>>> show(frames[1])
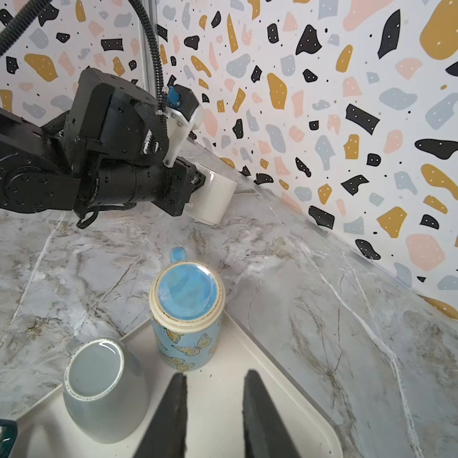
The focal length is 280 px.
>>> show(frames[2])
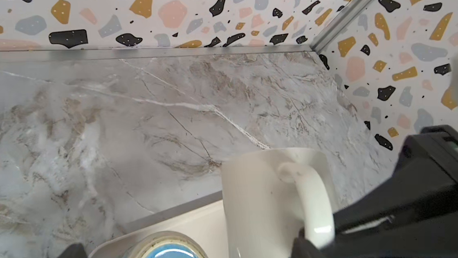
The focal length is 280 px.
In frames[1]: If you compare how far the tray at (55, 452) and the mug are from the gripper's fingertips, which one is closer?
the mug
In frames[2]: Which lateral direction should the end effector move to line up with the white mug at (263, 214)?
right
